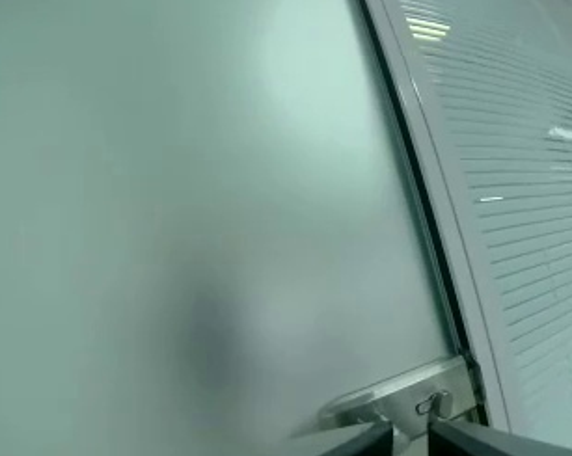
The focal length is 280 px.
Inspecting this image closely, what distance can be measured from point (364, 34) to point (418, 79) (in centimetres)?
12.2

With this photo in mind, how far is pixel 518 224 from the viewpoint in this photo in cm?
30.4

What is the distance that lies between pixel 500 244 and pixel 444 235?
0.335ft

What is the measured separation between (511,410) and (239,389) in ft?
1.016

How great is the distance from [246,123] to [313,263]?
6.94 inches

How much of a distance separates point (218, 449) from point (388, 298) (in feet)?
0.755

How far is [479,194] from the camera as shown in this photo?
313 mm

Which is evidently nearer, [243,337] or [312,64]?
[243,337]

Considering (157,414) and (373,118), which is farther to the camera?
(373,118)

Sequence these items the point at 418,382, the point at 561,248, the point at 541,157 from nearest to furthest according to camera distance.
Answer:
the point at 418,382
the point at 561,248
the point at 541,157

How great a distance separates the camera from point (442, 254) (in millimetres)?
280

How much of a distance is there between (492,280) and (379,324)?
14.9 centimetres

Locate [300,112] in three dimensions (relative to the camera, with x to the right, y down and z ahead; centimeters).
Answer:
(1.2, -13.7, 34.4)

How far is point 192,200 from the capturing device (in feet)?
1.008

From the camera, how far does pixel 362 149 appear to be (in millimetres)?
332

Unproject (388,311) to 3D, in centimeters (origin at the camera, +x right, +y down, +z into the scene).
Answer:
(10.4, 8.8, 27.4)

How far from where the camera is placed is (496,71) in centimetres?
39.4

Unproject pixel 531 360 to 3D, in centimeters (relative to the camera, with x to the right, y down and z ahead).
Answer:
(31.3, 16.9, 24.3)

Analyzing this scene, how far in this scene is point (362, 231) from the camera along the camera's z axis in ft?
0.988

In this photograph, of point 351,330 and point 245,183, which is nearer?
point 351,330

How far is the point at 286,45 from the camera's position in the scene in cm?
37.9

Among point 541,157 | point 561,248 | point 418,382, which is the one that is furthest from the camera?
point 541,157

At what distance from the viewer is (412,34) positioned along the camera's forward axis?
381mm
